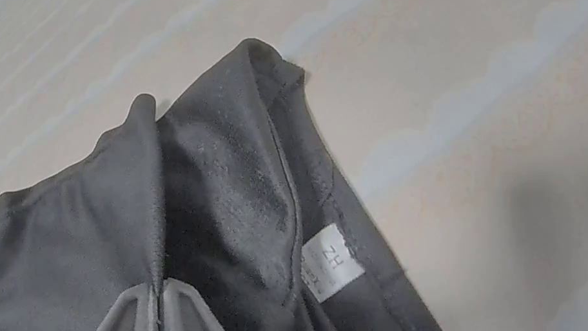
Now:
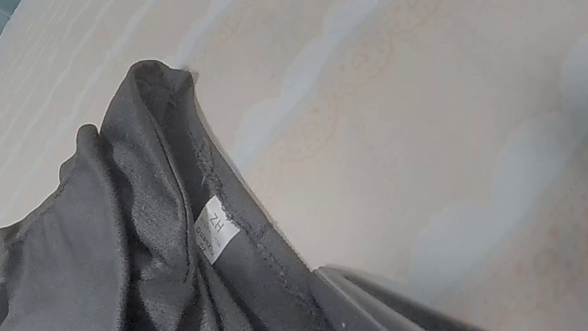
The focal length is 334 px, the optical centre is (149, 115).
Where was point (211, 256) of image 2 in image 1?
[320, 293]
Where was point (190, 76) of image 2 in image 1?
[303, 75]
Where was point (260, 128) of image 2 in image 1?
[398, 159]
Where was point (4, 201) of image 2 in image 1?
[0, 153]
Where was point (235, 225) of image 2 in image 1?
[358, 264]
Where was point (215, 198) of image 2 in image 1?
[333, 227]
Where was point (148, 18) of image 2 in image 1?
out of view
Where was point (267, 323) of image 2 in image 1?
out of view
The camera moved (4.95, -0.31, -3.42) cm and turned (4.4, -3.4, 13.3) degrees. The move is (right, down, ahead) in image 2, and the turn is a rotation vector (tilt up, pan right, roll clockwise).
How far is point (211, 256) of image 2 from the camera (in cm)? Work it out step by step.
Same point in image 1: (320, 293)
Lens distortion: too large to triangulate
Depth ≈ 11.9 cm
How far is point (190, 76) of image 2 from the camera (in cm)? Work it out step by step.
Same point in image 1: (303, 75)
Lens distortion: too large to triangulate
Depth ≈ 17.0 cm
